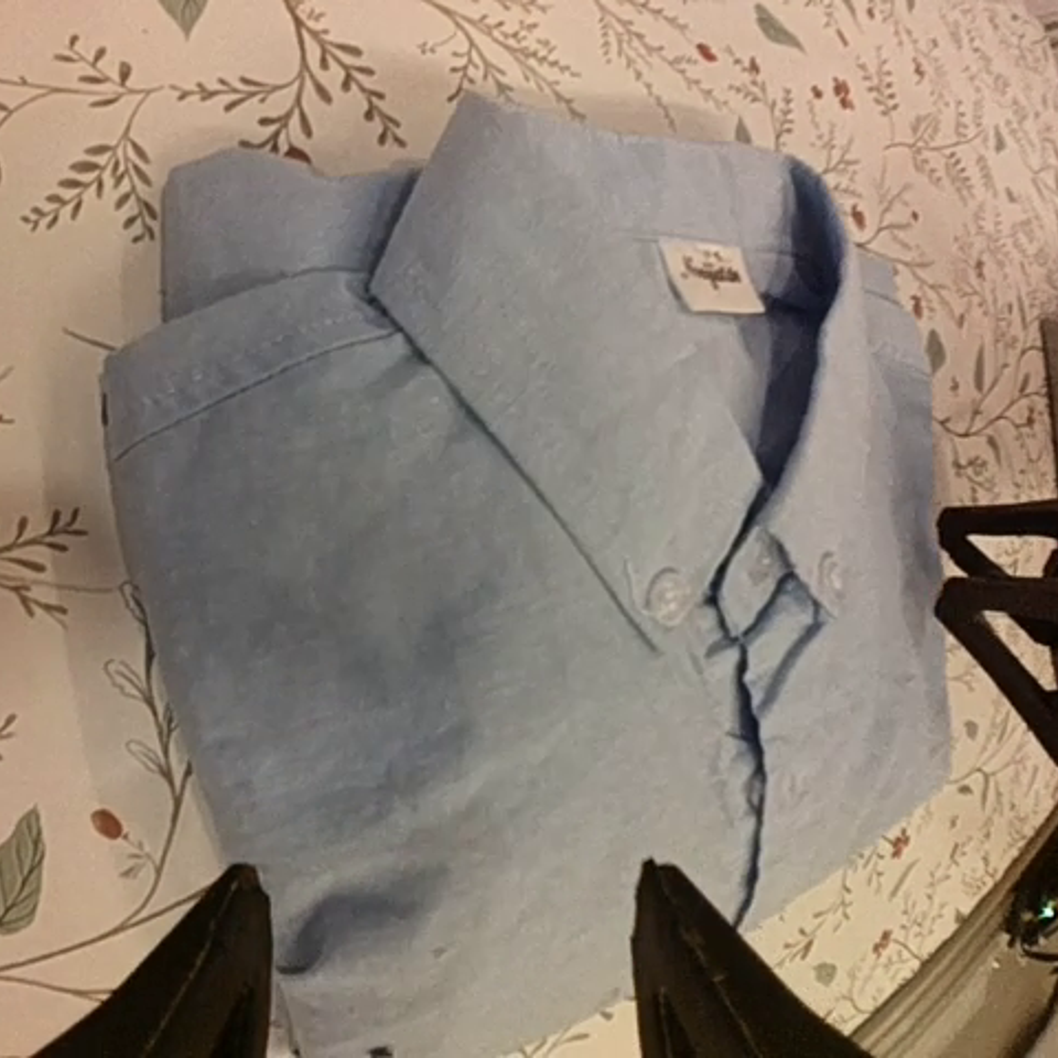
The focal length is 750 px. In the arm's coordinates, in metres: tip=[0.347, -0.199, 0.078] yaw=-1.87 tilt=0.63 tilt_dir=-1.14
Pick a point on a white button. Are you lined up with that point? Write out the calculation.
White button: at (668, 594)
Spot straight below the gripper: (346, 799)
Error right in the image ≈ 0.070 m
Error up in the image ≈ 0.033 m
Image right, in the arm's axes = (cos(yaw), sin(yaw)) = (cos(-1.87), sin(-1.87)) = (-0.295, -0.956)
Image up, in the arm's axes = (-sin(yaw), cos(yaw)) = (0.956, -0.295)
Move = error right × image right + error up × image up = 0.070 × (-0.295, -0.956) + 0.033 × (0.956, -0.295) = (0.011, -0.077) m
Goal = tip + move = (0.347, -0.199) + (0.011, -0.077) = (0.358, -0.276) m
Distance to move = √(0.011² + (-0.077)²) = 0.078 m
Lined up (within 0.02 m)? 0.078 ≥ 0.02, so no
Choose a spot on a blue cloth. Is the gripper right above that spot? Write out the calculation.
Blue cloth: at (536, 571)
Spot straight below the gripper: (346, 799)
Error right in the image ≈ 0.038 m
Error up in the image ≈ 0.040 m
Image right, in the arm's axes = (cos(yaw), sin(yaw)) = (cos(-1.87), sin(-1.87)) = (-0.295, -0.956)
Image up, in the arm's axes = (-sin(yaw), cos(yaw)) = (0.956, -0.295)
Move = error right × image right + error up × image up = 0.038 × (-0.295, -0.956) + 0.040 × (0.956, -0.295) = (0.027, -0.048) m
Goal = tip + move = (0.347, -0.199) + (0.027, -0.048) = (0.374, -0.247) m
Distance to move = √(0.027² + (-0.048)²) = 0.055 m
Lined up (within 0.02 m)? 0.055 ≥ 0.02, so no
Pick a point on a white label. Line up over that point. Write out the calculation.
White label: at (708, 274)
Spot straight below the gripper: (346, 799)
Error right in the image ≈ 0.094 m
Error up in the image ≈ 0.109 m
Image right, in the arm's axes = (cos(yaw), sin(yaw)) = (cos(-1.87), sin(-1.87)) = (-0.295, -0.956)
Image up, in the arm's axes = (-sin(yaw), cos(yaw)) = (0.956, -0.295)
Move = error right × image right + error up × image up = 0.094 × (-0.295, -0.956) + 0.109 × (0.956, -0.295) = (0.076, -0.122) m
Goal = tip + move = (0.347, -0.199) + (0.076, -0.122) = (0.423, -0.321) m
Distance to move = √(0.076² + (-0.122)²) = 0.144 m
Already lined up (within 0.02 m)? 0.144 ≥ 0.02, so no
